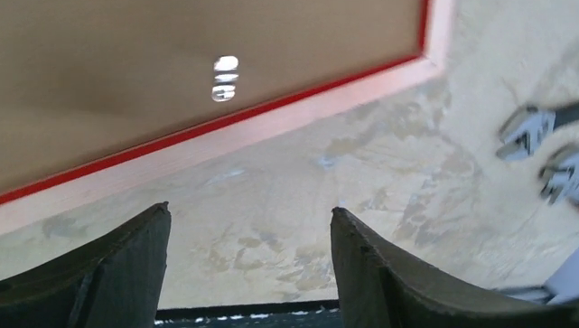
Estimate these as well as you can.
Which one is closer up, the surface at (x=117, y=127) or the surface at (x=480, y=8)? The surface at (x=117, y=127).
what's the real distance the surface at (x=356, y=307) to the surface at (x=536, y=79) 29.0 centimetres.
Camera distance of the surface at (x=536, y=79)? 31.1 centimetres.
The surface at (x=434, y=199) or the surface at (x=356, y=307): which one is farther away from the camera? The surface at (x=434, y=199).
